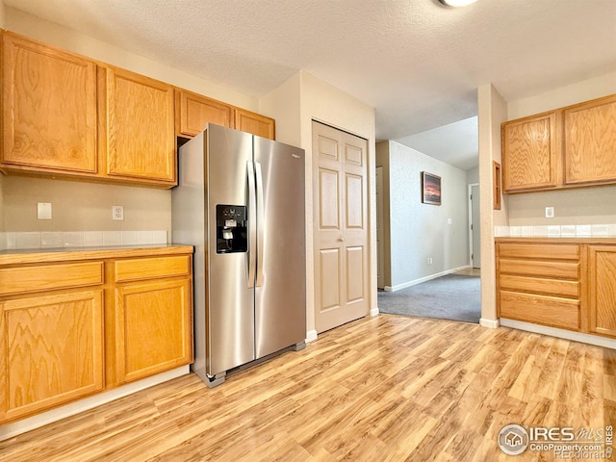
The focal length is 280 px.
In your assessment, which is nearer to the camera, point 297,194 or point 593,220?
point 297,194

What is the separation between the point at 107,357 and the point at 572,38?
162 inches

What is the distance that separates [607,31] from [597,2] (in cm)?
48

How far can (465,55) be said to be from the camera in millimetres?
2467

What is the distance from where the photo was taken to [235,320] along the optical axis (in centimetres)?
202

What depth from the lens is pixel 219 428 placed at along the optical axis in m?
1.50

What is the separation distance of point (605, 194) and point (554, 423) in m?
2.61

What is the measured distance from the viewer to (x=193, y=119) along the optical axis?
2.35 meters

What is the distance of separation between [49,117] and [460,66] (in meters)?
3.32

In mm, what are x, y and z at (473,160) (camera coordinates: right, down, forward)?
(3980, -1706, 6695)

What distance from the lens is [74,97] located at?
1815 mm

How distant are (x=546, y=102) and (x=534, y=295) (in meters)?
2.16

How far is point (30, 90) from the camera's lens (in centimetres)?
168

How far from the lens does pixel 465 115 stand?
379cm

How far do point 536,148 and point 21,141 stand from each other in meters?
4.40

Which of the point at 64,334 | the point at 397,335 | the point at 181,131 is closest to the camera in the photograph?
the point at 64,334

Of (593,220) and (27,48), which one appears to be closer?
(27,48)

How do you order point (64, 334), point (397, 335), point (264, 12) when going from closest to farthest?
point (64, 334) → point (264, 12) → point (397, 335)

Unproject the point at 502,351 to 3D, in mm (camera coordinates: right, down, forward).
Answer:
(1661, 1030, 2367)

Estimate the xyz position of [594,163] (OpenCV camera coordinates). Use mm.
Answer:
(2779, -659, 2695)

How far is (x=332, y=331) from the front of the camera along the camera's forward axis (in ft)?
9.56

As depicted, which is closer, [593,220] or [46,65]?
[46,65]

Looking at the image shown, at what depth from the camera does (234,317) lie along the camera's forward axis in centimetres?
202
